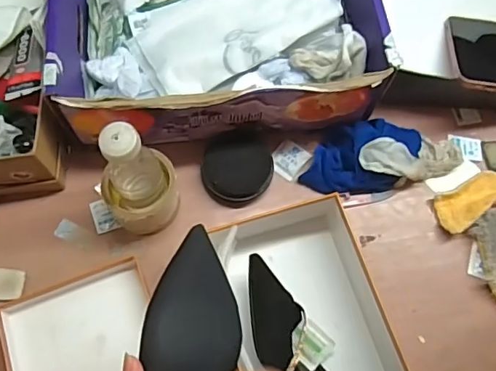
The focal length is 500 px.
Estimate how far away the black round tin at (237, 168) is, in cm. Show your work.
Endpoints: (238, 130), (238, 208)
Actual span ≈ 10.2 cm
Span in the image = 208 - 130 = 78 px
Distance = focal length · actual span / span in the image = 500 · 10.2 / 78 = 65.4 cm
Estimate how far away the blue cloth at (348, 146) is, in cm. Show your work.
Endpoints: (298, 182), (420, 135)
Actual span ≈ 17.2 cm
Span in the image = √((420 - 298)² + (182 - 135)²) = 131 px
Distance = focal length · actual span / span in the image = 500 · 17.2 / 131 = 65.6 cm
